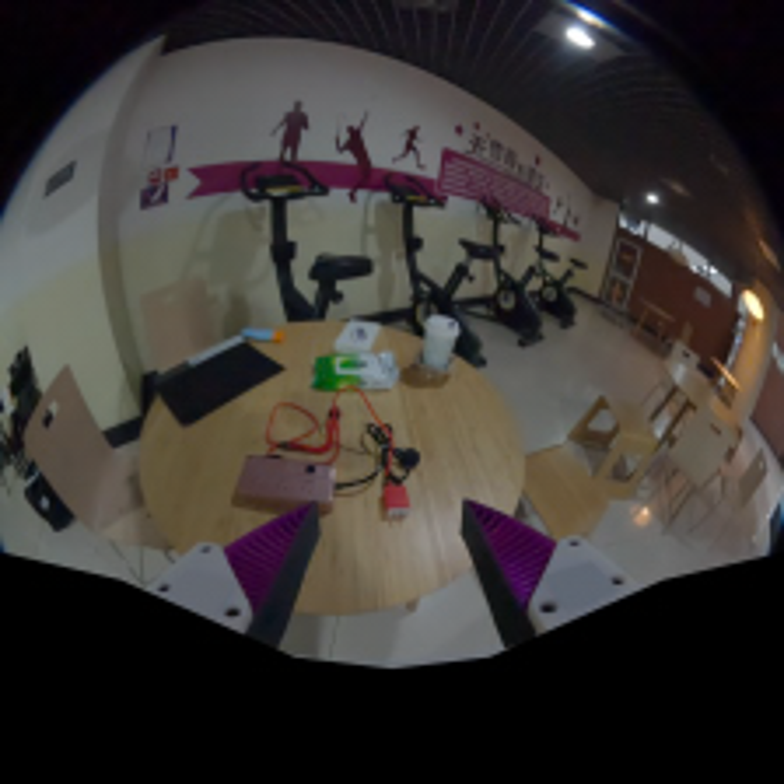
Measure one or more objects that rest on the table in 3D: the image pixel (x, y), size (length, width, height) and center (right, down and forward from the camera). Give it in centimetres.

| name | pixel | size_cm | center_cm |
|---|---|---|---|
| red charger | [397, 502] | [5.2, 3.6, 2.6] | [0.9, 18.2, 48.6] |

